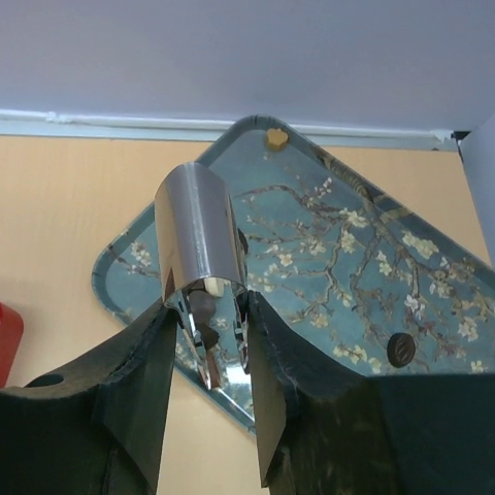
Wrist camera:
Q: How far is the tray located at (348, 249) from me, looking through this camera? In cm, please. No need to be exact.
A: Close to 46 cm.
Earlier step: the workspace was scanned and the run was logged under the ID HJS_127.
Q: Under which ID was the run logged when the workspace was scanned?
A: The run was logged under the ID HJS_127.
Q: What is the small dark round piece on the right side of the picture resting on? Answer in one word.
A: Tray
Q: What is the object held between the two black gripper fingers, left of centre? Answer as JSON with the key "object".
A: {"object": "shiny silver cylinder"}
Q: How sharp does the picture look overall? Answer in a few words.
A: Slightly soft and grainy
